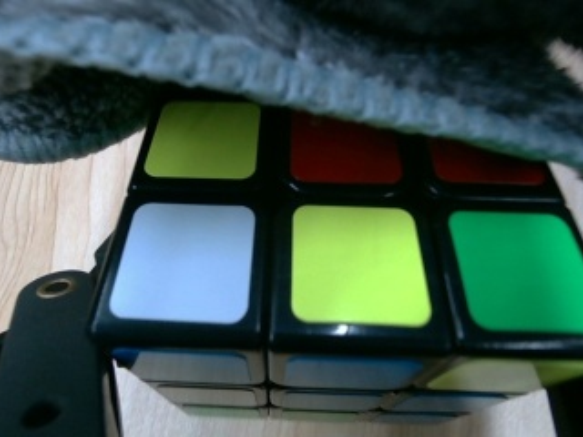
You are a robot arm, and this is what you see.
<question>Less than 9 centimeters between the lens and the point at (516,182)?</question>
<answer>yes</answer>
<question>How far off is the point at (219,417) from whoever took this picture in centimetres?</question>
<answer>12.0 centimeters</answer>
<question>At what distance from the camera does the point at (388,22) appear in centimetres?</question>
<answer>6.3 centimeters</answer>
